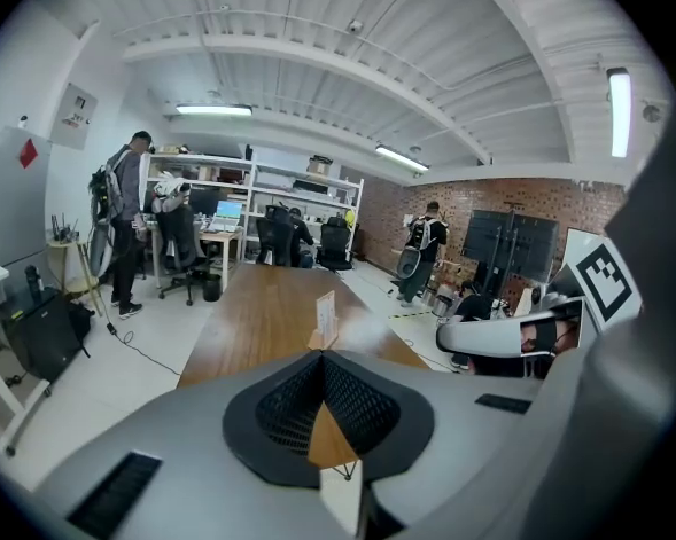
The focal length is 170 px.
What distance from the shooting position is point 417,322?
7.612 ft

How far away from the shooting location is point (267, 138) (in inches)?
105.68

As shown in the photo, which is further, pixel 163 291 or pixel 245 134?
pixel 245 134

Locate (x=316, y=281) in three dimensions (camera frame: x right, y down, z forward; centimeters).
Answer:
(-11.8, 6.3, 93.4)

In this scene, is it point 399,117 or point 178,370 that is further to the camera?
point 399,117

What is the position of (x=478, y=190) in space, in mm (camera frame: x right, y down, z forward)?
(2729, -1480, 2691)

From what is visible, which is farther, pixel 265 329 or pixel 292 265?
pixel 292 265

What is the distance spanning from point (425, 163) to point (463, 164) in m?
0.965

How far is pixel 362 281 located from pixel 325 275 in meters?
2.681

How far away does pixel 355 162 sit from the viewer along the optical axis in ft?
11.596

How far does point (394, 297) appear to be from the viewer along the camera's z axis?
3118 millimetres

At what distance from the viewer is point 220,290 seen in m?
1.764

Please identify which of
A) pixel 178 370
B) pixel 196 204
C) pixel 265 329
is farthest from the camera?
pixel 196 204

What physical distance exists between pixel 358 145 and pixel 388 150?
77.3cm

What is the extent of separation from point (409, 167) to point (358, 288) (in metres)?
3.517

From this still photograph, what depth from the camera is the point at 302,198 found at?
2.968 m

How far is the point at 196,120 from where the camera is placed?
199.4 centimetres

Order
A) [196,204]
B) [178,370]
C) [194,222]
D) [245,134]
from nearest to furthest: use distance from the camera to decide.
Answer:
1. [178,370]
2. [194,222]
3. [196,204]
4. [245,134]

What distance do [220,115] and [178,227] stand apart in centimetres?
263.7

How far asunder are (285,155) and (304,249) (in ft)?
12.456

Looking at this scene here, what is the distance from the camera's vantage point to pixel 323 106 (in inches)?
83.47

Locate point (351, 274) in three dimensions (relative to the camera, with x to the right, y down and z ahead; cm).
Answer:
(31.8, 10.7, 398.7)

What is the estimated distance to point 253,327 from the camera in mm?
458
